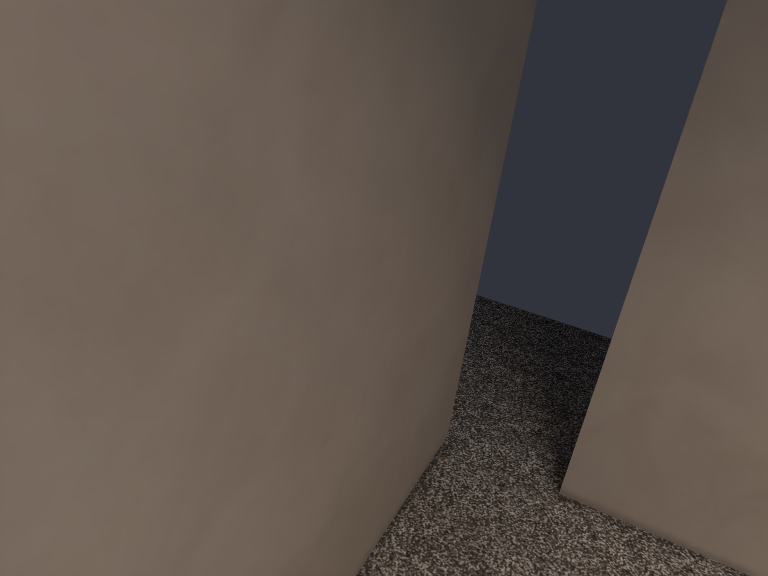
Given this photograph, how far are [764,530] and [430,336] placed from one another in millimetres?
1196

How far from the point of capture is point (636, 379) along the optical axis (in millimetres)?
1808

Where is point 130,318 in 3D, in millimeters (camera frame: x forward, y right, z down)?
(617, -264, 32)

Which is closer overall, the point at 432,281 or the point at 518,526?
the point at 432,281

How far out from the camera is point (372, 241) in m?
1.108

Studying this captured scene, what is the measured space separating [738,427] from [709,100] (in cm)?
93.3

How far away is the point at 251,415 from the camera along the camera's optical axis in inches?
35.52

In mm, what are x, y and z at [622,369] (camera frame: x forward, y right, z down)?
(1817, 731, 250)

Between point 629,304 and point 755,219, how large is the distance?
39.0cm

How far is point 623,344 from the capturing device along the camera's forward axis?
1.786 metres

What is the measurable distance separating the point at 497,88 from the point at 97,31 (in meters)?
1.193

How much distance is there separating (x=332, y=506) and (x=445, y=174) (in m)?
0.804

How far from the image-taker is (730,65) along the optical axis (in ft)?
4.620

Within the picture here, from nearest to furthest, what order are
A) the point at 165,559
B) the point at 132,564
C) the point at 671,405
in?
the point at 132,564, the point at 165,559, the point at 671,405

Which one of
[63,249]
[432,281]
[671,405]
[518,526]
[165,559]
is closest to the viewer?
[63,249]

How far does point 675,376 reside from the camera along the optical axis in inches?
68.86

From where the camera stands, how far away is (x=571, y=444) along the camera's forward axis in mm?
2337

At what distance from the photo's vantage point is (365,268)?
1.117 m

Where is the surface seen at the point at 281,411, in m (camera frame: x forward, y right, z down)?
(0.987, -0.171, 0.206)

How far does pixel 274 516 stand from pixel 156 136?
30.17 inches

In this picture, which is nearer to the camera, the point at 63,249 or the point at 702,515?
the point at 63,249

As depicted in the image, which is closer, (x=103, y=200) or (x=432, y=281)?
(x=103, y=200)

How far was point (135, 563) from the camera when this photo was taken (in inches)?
29.67
